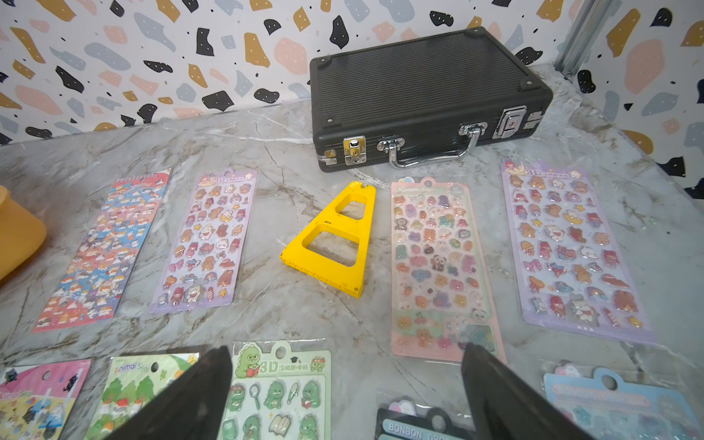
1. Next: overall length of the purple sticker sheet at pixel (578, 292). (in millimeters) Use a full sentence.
The longest side of the purple sticker sheet at pixel (578, 292) is approximately 190 millimetres.
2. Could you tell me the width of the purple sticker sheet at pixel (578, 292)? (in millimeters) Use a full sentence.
To grasp the purple sticker sheet at pixel (578, 292), the gripper must open about 110 millimetres.
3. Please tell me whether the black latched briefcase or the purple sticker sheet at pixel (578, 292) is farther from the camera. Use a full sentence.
Between the black latched briefcase and the purple sticker sheet at pixel (578, 292), the greater distance from the camera belongs to the black latched briefcase.
